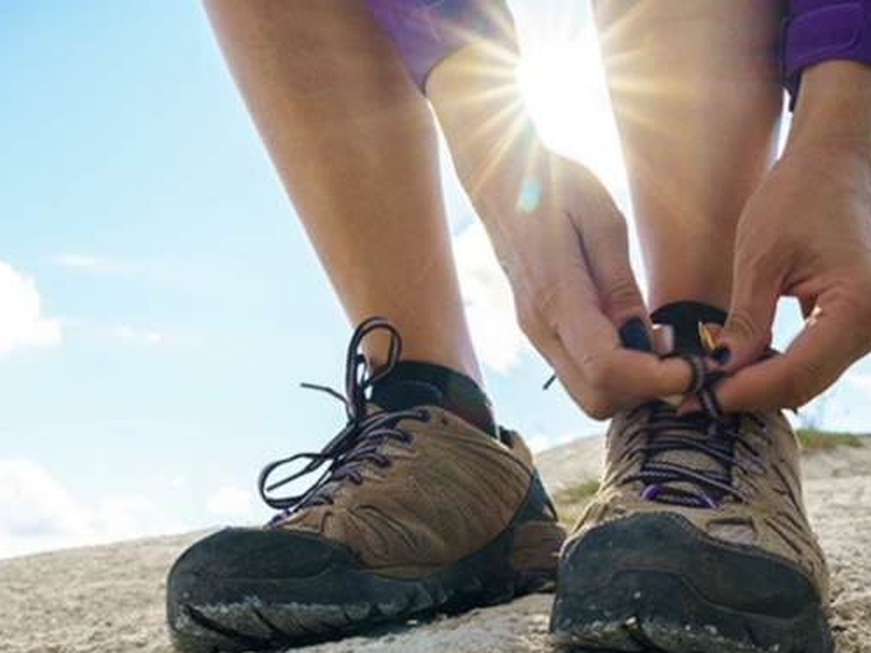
1. distance from the rubber outsole near (x=364, y=596) to the brown hiking boot near (x=373, y=533) (centimetres)? Answer in JSON.
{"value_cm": 3.9}
2. distance from the spot at pixel (x=677, y=200) to the spot at pixel (x=684, y=179) (centimetres)? Answer in JSON.
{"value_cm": 1.3}
3. distance from the spot at pixel (x=814, y=170) to the spot at pixel (x=863, y=84) (centimetres)? Answer in JSON.
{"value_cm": 6.9}
4. Tell me the distance from the viewpoint to the spot at pixel (x=677, y=200). Use centimetres. Answer in JSON.
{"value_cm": 82.9}
5. Report the depth value at the brown hiking boot near (x=373, y=533). Use centimetres. Answer in JSON.
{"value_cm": 83.2}
6. The rubber outsole near (x=364, y=596): more than 34cm from the lens or not? Answer in JSON.
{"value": true}
7. What depth would a depth sensor at the camera report for the spot at pixel (x=684, y=179) (centimetres)? Answer in JSON.
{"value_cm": 82.9}
8. the camera and the spot at pixel (x=863, y=84) more than 36cm apart? Answer in JSON.
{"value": true}
